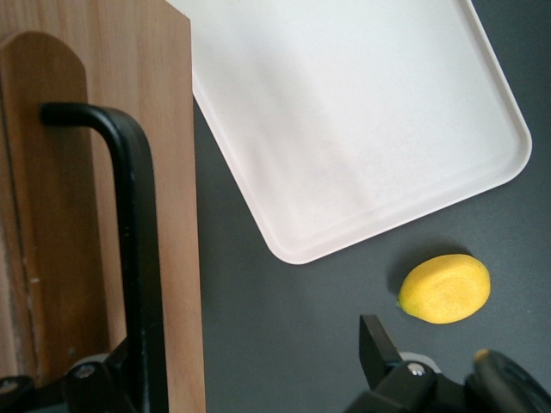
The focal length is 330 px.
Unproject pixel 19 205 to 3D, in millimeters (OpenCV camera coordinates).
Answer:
(-82, -1, 103)

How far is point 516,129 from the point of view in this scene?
0.987 ft

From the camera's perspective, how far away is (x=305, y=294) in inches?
15.02

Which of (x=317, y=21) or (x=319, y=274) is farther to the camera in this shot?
(x=319, y=274)

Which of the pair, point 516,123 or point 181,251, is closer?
point 181,251

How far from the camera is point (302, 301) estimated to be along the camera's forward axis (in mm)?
384

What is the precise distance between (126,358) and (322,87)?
0.975ft

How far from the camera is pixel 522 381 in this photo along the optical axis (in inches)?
3.55

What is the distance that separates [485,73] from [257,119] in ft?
0.720

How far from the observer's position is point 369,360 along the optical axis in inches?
4.61

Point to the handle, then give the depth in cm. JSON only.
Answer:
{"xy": [137, 241], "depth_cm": 10.5}

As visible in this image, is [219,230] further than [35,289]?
Yes

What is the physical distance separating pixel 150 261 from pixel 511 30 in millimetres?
352

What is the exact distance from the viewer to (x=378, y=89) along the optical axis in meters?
0.322

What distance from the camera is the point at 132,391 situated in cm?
11.3

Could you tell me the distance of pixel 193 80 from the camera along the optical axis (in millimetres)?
365

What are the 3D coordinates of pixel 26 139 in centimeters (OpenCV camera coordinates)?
(-8.1, -2.2, 10.5)

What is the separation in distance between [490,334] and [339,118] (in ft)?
0.894
